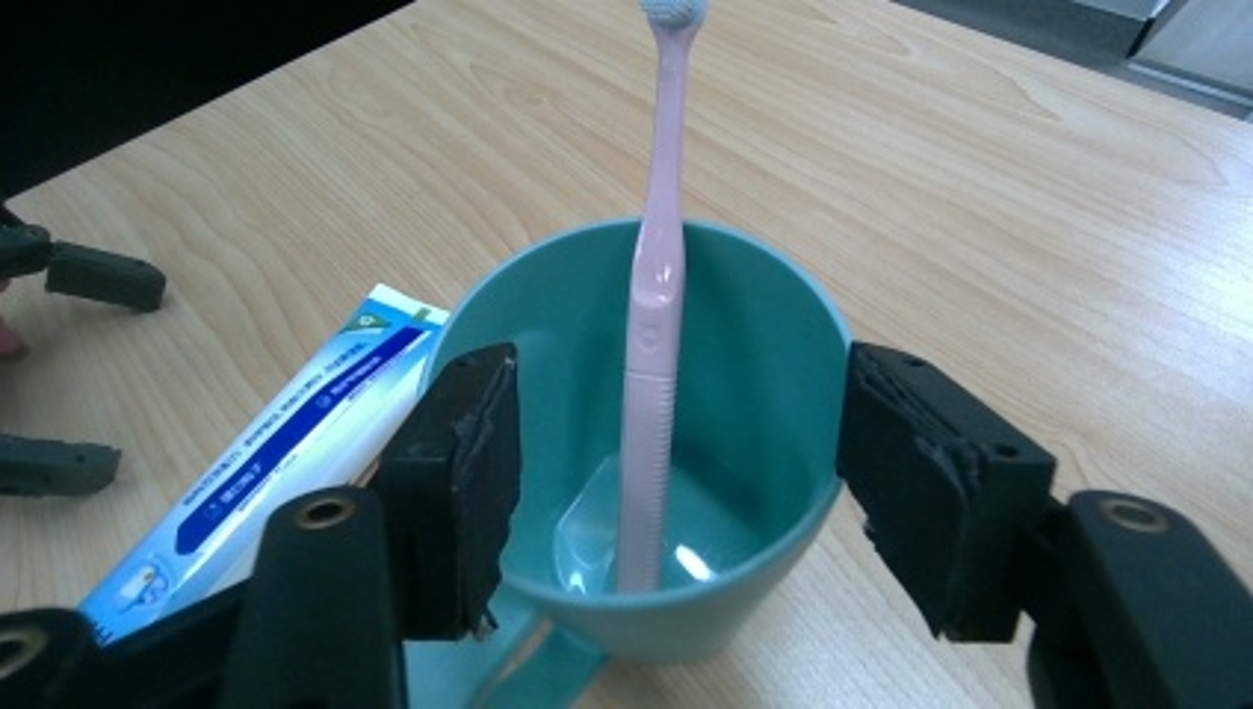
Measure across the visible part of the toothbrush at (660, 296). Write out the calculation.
Real span ≈ 1.1 cm
Edges: (631, 295), (681, 297)
Apparent span = sqrt((681 - 631)^2 + (297 - 295)^2) = 50 px
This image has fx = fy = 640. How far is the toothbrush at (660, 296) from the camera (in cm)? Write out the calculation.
Depth = focal length * real span / apparent span = 640 * 1.1 / 50 = 14.1 cm
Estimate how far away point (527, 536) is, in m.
0.181
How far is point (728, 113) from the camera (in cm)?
33.0
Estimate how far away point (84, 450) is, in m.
0.225
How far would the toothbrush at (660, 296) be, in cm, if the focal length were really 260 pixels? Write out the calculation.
Depth = focal length * real span / apparent span = 260 * 1.1 / 50 = 5.7 cm
